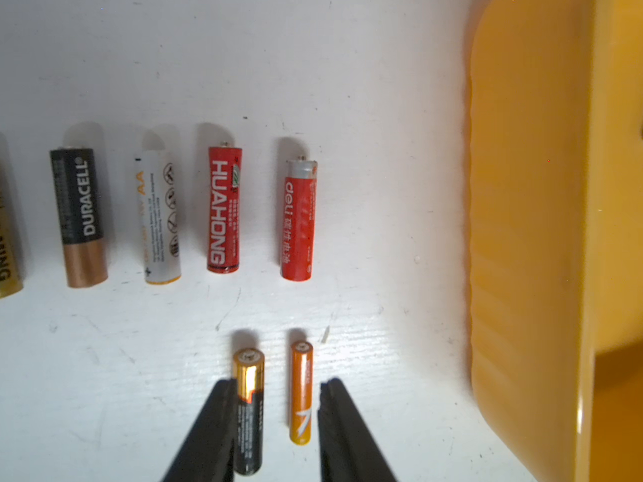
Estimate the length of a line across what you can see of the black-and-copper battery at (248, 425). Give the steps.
Actual span ~ 5.1 cm
Opposite edges: (248, 348), (248, 474)
Apparent span = 474 - 348 = 126 px
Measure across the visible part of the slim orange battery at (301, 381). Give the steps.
Actual span ~ 4.5 cm
Opposite edges: (300, 445), (302, 341)
Apparent span = sqrt((302 - 300)**2 + (445 - 341)**2) = 104 px
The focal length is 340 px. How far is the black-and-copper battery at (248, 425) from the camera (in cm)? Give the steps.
Distance from the camera = focal length * actual span / apparent span = 340 * 5.1 / 126 = 13.8 cm
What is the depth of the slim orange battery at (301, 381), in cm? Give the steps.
Distance from the camera = focal length * actual span / apparent span = 340 * 4.5 / 104 = 14.7 cm
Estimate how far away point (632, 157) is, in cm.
18.3
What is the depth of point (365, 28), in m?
0.146
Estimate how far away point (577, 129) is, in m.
0.103
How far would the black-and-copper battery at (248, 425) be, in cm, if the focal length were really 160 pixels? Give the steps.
Distance from the camera = focal length * actual span / apparent span = 160 * 5.1 / 126 = 6.5 cm
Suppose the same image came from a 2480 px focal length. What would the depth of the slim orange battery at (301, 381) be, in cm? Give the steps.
Distance from the camera = focal length * actual span / apparent span = 2480 * 4.5 / 104 = 107.3 cm
